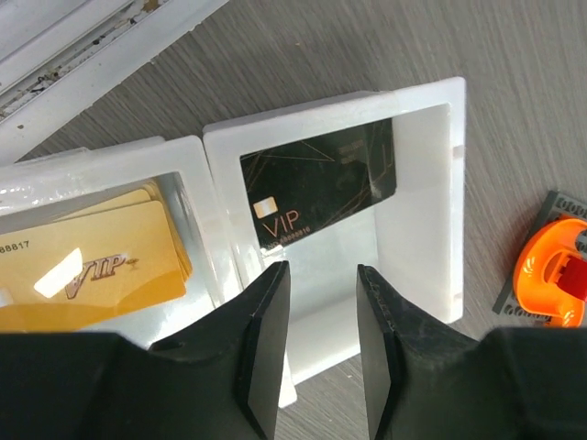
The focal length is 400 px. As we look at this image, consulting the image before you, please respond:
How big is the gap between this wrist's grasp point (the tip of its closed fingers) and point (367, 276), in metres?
0.03

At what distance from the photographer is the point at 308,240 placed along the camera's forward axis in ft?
0.87

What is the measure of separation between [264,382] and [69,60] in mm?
195

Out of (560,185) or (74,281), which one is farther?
(560,185)

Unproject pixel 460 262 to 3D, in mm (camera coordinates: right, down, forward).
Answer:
(95, 24, 217)

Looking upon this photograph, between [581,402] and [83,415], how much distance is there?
39 millimetres

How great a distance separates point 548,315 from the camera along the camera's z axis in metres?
0.39

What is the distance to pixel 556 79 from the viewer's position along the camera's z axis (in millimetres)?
299

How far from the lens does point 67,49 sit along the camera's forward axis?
8.05 inches

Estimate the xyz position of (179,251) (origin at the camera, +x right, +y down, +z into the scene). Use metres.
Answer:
(-0.056, 0.016, 0.203)

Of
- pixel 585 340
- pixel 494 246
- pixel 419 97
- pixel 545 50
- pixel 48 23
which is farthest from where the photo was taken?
pixel 494 246

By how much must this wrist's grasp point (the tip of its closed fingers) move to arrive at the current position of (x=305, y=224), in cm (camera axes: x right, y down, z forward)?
(-0.3, -1.6, 6.9)

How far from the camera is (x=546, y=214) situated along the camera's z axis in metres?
0.34

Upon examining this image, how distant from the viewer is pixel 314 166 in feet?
0.68

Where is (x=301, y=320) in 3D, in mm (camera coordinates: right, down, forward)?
(6, 72, 284)

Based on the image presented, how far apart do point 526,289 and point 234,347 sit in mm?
349

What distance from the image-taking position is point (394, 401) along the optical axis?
64 mm

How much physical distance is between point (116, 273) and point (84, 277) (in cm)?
1.3

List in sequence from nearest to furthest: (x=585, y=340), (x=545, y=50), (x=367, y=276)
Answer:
1. (x=585, y=340)
2. (x=367, y=276)
3. (x=545, y=50)

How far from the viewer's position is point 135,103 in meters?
0.20

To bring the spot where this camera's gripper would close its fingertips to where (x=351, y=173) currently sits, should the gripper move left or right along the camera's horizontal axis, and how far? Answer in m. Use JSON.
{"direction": "right", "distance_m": 0.022}

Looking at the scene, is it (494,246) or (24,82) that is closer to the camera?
(24,82)

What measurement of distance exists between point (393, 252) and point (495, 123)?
0.438ft

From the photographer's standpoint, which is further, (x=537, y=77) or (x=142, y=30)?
(x=537, y=77)

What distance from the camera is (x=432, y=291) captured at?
23.6 cm

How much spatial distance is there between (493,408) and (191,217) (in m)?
0.14

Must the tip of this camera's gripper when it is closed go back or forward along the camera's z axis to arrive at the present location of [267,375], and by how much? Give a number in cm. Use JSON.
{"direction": "back", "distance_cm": 5.4}
